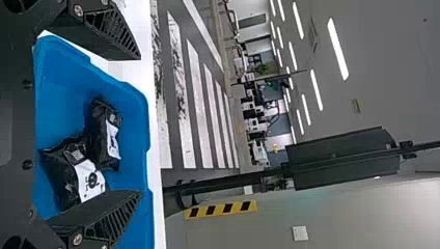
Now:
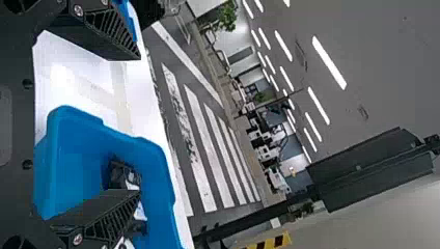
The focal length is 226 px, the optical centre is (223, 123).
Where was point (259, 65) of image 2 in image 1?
[269, 36]
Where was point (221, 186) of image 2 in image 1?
[204, 147]
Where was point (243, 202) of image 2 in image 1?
[222, 166]
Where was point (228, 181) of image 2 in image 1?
[212, 144]
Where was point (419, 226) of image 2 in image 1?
[371, 216]
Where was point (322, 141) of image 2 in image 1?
[310, 125]
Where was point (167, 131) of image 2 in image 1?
[160, 83]
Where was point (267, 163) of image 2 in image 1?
[253, 135]
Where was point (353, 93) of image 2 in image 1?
[352, 85]
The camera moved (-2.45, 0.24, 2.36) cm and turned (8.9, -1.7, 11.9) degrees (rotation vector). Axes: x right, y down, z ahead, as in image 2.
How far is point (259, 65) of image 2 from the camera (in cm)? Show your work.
In image 1: (269, 36)
Lens distortion: small
Corrected for the turn = (269, 36) rotated by (-8.9, 1.7, -11.9) degrees = (259, 66)
Disparity in y = 66 - 65 = 1 px, too small to triangulate
Estimated depth: about 1049.1 cm
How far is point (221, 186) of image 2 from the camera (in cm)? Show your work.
In image 1: (204, 147)
Lens distortion: small
Corrected for the turn = (204, 147) rotated by (-8.9, 1.7, -11.9) degrees = (219, 186)
Disparity in x = 219 - 221 = -2 px, too small to triangulate
Estimated depth: about 358.2 cm
